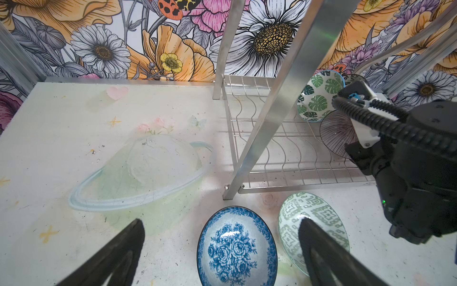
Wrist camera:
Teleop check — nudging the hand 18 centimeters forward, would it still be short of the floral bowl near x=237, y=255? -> nope
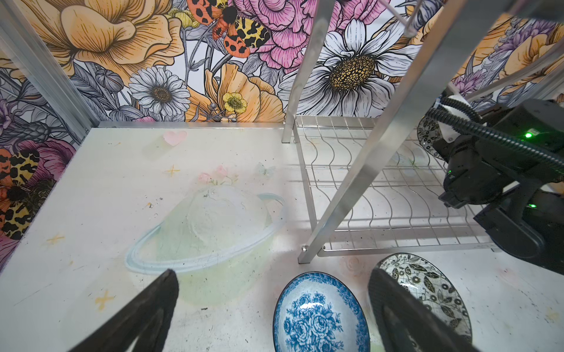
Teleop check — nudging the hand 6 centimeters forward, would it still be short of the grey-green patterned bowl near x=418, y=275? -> yep
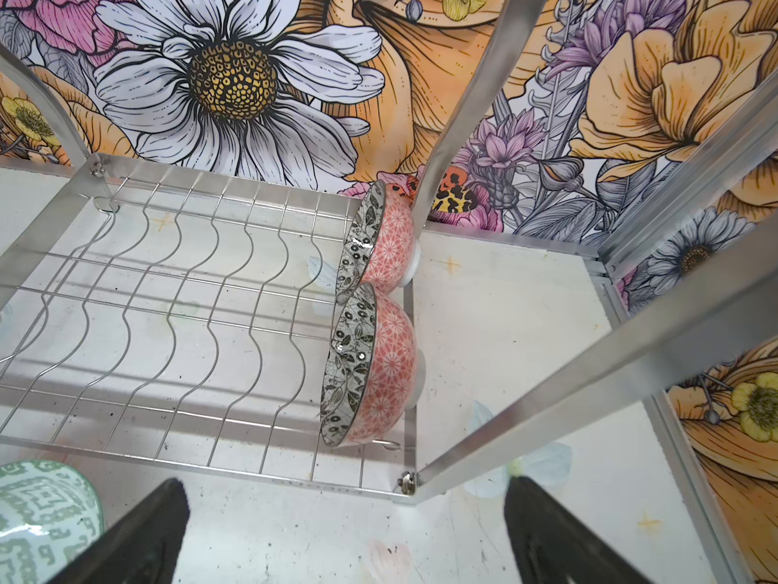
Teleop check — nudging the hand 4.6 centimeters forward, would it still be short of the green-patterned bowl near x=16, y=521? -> yep
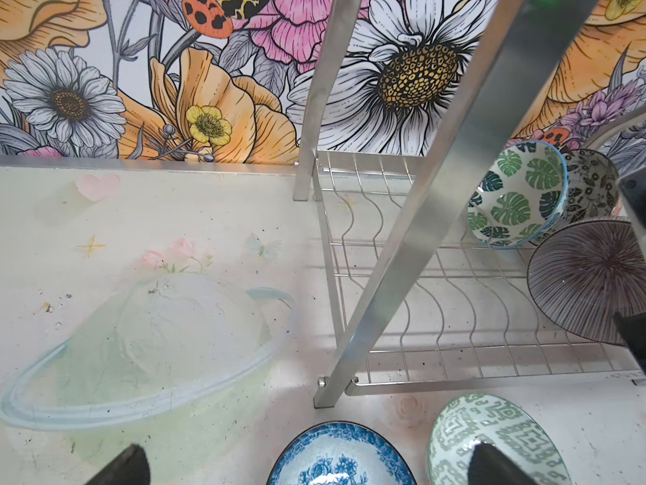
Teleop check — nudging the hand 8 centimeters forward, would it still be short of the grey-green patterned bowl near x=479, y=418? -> yep
